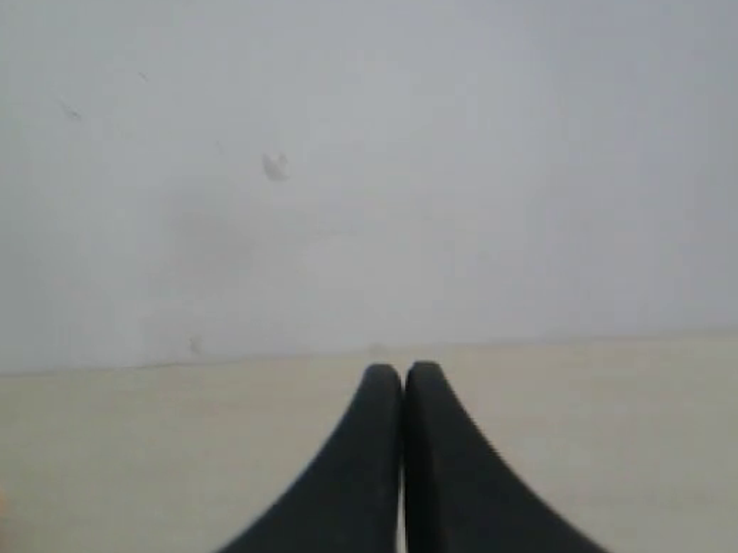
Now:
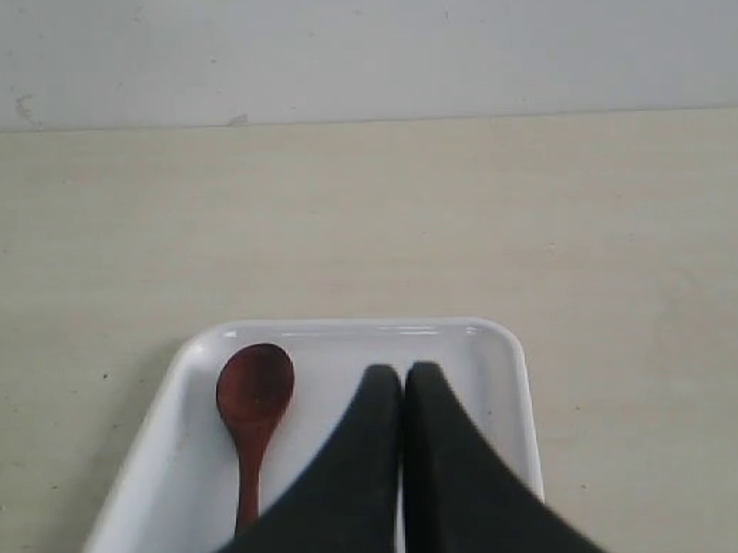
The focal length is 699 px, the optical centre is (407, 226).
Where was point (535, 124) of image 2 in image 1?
[659, 346]
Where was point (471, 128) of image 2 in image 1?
[596, 353]
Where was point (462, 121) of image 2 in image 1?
[587, 345]
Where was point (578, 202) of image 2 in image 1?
[712, 437]
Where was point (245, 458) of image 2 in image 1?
out of view
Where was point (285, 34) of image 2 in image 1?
[420, 279]
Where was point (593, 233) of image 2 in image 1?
[732, 474]
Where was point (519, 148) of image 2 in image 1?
[646, 374]
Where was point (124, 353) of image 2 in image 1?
out of view
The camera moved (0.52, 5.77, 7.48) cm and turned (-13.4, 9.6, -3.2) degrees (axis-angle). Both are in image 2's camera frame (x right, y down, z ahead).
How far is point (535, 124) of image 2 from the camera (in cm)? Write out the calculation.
In image 1: (659, 346)
Lens distortion: small
Corrected for the turn = (659, 346) rotated by (13.4, -9.6, 3.2) degrees = (528, 189)
Shift in y = 189 - 124 = 65 px
Pixels from centre = 189 - 226 = -37 px
Depth = (focal length * move down - pixels from centre * move ahead) / shift = (699 * 5.77 - (-37) * 7.48) / 65 = (4033.23 - (-276.76)) / 65 = 4309.99 / 65 = 66.3 cm
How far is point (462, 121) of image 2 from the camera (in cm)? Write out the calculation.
In image 1: (587, 345)
Lens distortion: small
Corrected for the turn = (587, 345) rotated by (13.4, -9.6, 3.2) degrees = (462, 185)
Shift in y = 185 - 121 = 64 px
Pixels from centre = 185 - 226 = -41 px
Depth = (focal length * move down - pixels from centre * move ahead) / shift = (699 * 5.77 - (-41) * 7.48) / 64 = (4033.23 - (-306.68)) / 64 = 4339.91 / 64 = 67.8 cm
